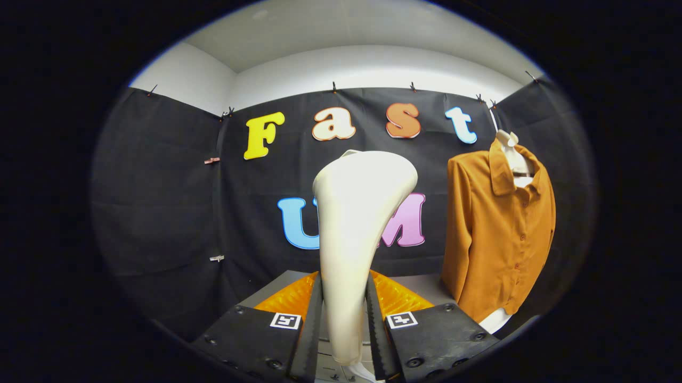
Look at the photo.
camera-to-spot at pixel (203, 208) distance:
32.3 in
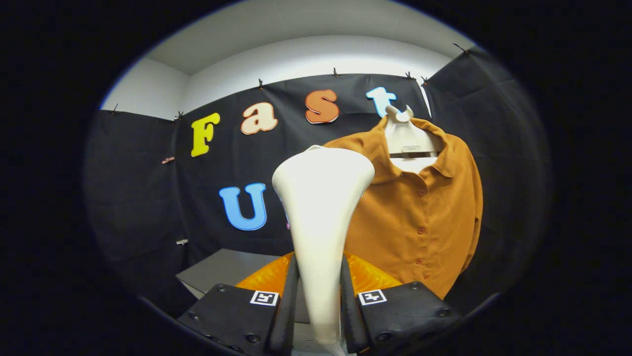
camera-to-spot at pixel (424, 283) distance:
11.0 in
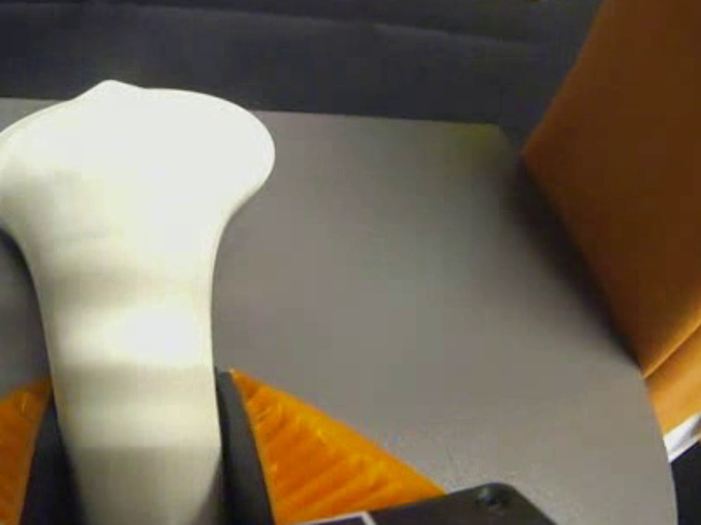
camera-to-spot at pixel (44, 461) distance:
3.9 in
